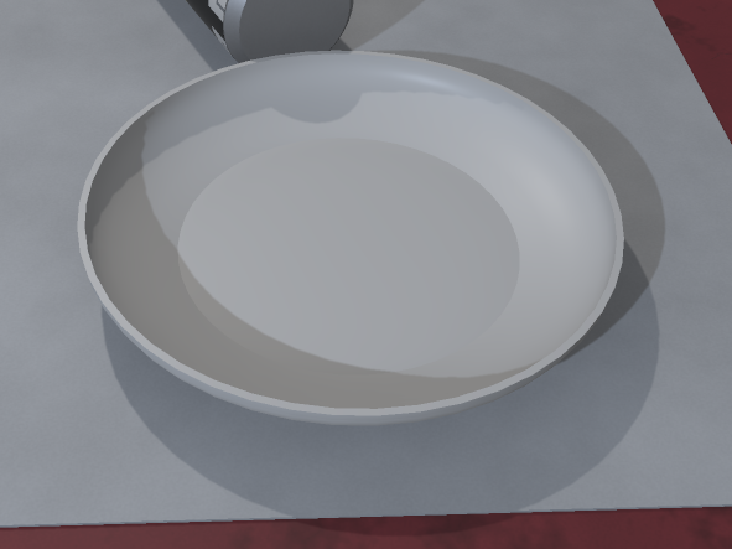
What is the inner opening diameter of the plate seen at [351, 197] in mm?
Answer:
~156 millimeters.
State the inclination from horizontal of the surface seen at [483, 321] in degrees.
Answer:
~0°.
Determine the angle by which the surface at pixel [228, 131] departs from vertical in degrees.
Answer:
~68°.
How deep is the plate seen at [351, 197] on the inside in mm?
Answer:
~18 millimeters.
